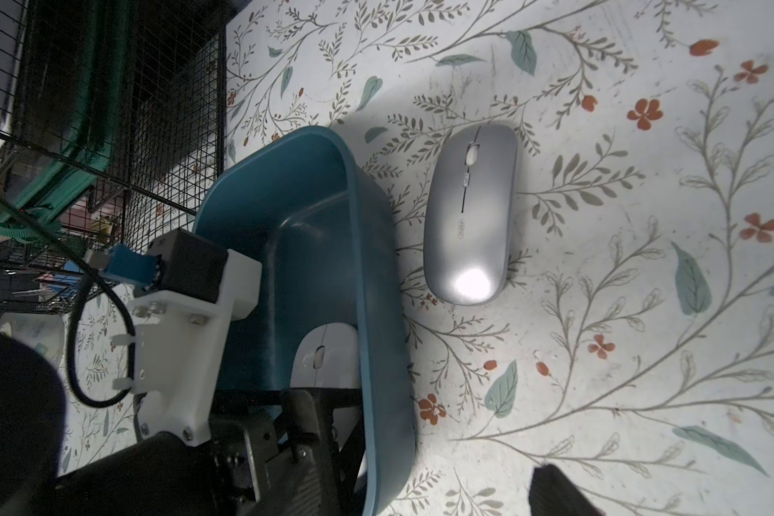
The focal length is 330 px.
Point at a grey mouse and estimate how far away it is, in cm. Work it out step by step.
Pixel: (472, 182)
Opposite edges: (426, 209), (510, 217)
Apparent span = sqrt((510 - 426)^2 + (217 - 209)^2) = 84 px
Real span: about 5.4 cm
Distance from the camera = focal length * real span / apparent span = 330 * 5.4 / 84 = 21.2 cm
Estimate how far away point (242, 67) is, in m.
0.388
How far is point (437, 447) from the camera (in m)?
0.219
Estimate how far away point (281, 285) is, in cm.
30.3
